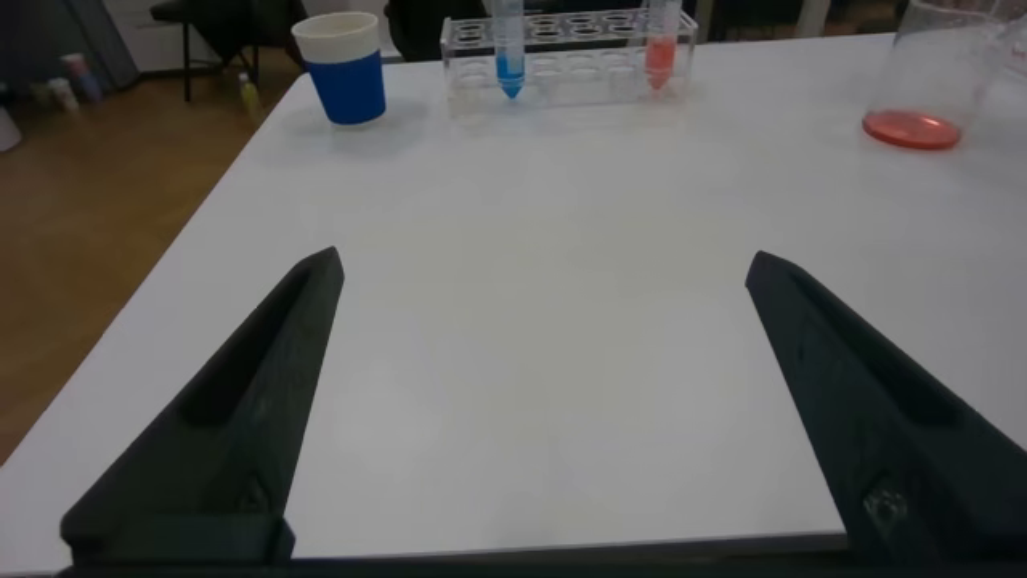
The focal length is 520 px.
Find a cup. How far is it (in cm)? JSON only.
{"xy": [337, 37], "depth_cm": 44.0}
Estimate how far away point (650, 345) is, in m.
0.29
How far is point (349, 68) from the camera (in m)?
0.46
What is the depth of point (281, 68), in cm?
281.5
